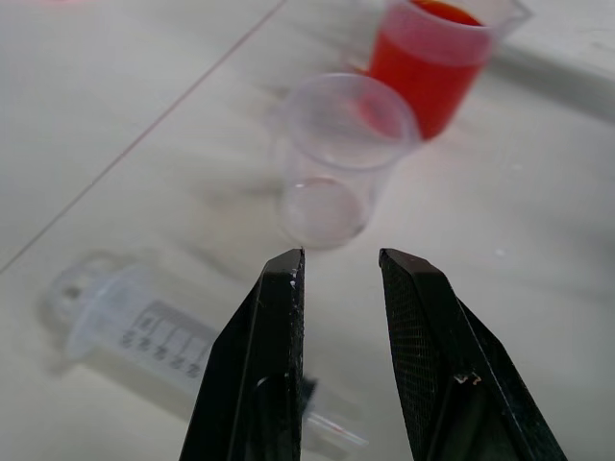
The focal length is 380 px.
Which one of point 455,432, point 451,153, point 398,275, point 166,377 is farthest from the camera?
point 451,153

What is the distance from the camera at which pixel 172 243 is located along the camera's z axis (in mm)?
254

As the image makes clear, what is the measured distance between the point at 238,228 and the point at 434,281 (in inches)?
8.12

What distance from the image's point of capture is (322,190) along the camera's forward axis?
11.24 inches

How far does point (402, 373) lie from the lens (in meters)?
0.080

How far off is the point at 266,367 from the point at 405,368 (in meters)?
0.032

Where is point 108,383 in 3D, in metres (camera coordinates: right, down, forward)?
(-0.109, 0.083, 0.204)

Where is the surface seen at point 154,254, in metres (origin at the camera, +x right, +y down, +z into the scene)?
(-0.101, 0.014, 0.247)

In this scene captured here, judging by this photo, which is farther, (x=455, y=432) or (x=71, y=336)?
(x=71, y=336)

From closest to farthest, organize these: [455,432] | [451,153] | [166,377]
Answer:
[455,432] < [166,377] < [451,153]

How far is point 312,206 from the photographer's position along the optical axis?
10.95 inches

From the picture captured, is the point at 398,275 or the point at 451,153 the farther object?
the point at 451,153

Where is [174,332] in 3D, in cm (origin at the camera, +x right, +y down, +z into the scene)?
(-7.7, 5.8, 21.6)

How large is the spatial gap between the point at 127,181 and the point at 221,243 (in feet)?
0.299

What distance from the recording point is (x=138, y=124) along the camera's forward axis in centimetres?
30.9

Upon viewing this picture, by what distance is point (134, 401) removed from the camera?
200 mm

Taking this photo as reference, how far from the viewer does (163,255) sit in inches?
9.73

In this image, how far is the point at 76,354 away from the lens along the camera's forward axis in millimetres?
210

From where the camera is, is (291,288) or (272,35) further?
(272,35)

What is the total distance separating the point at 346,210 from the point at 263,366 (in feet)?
0.734

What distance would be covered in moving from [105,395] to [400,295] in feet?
0.627

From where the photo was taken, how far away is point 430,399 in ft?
0.210
